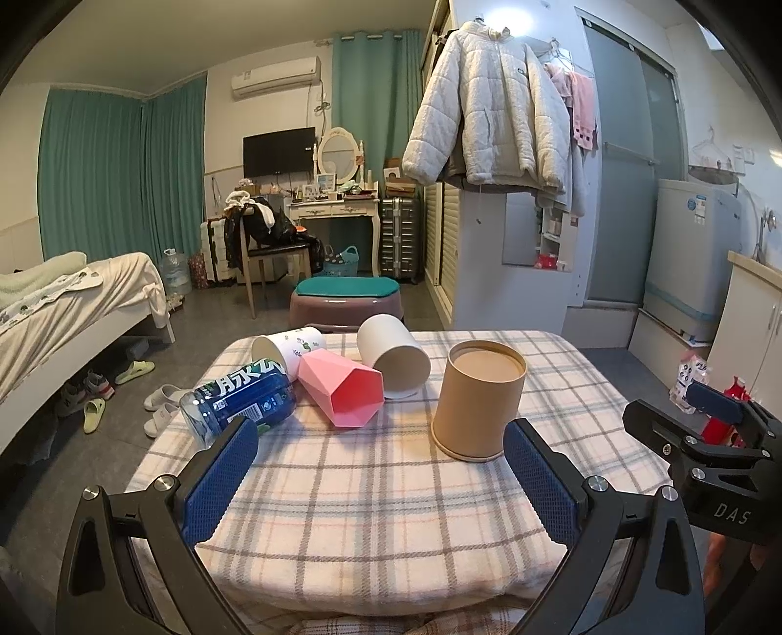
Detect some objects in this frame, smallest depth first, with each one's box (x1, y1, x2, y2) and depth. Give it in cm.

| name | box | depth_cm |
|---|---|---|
| brown cardboard cup | [430, 340, 526, 462] | 22.6 |
| blue plastic water bottle | [180, 359, 296, 448] | 26.9 |
| white cup | [357, 314, 431, 399] | 32.7 |
| white cup | [251, 327, 326, 381] | 34.0 |
| brown plastic stool | [289, 288, 404, 332] | 81.2 |
| white quilted jacket | [402, 21, 570, 193] | 83.2 |
| green slipper | [114, 361, 155, 385] | 121.6 |
| wooden chair | [240, 217, 311, 319] | 175.5 |
| black television | [243, 127, 316, 178] | 234.2 |
| black suitcase | [379, 197, 423, 281] | 238.3 |

